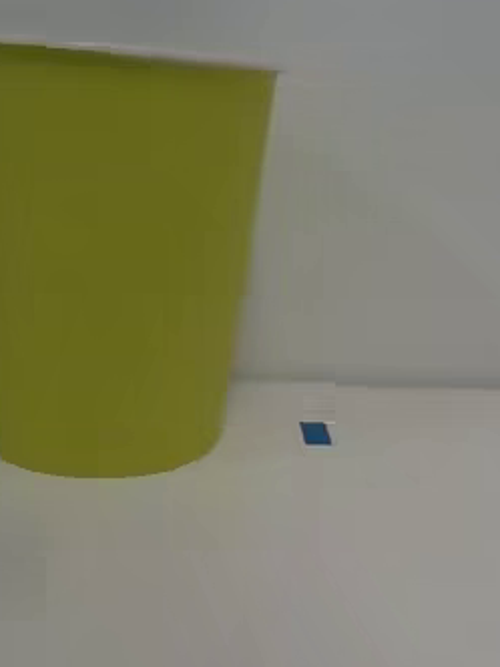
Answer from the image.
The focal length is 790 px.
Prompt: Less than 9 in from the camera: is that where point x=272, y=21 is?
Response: no

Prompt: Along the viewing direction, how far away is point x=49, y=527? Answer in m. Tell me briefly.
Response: From where the picture was taken, point x=49, y=527 is about 0.400 m away.

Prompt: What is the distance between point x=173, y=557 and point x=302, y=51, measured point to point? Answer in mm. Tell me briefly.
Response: The segment joining point x=173, y=557 and point x=302, y=51 has a length of 360 mm.

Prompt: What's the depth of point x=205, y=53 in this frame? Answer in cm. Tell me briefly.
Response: The depth of point x=205, y=53 is 55.8 cm.

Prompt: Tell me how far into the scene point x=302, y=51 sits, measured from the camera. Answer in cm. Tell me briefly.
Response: The distance from the camera to point x=302, y=51 is 56.4 cm.

